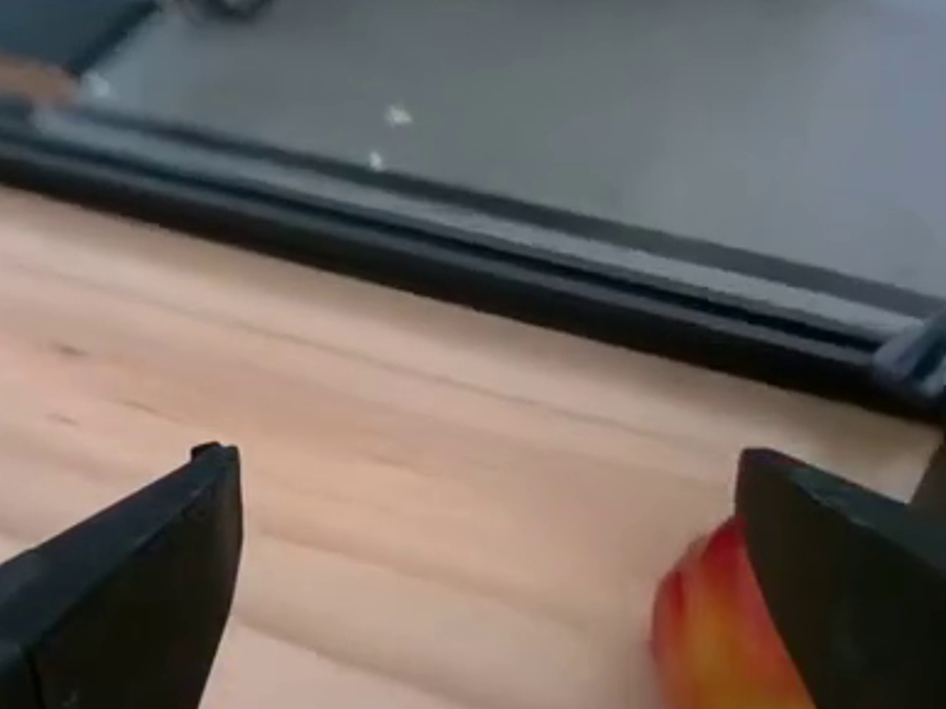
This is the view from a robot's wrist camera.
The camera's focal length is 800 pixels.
depth from camera for the red-orange fruit located at 741,656
Report lengths in centimeters. Digits only.
18.1

Operator check: the red-orange fruit located at 741,656 left or right of TCP?
right

on the wrist cam picture how far up or down is the red-orange fruit located at 741,656 from where the fingers aim
Report lengths in centimeters. Digits only. Positive means down.
7.5

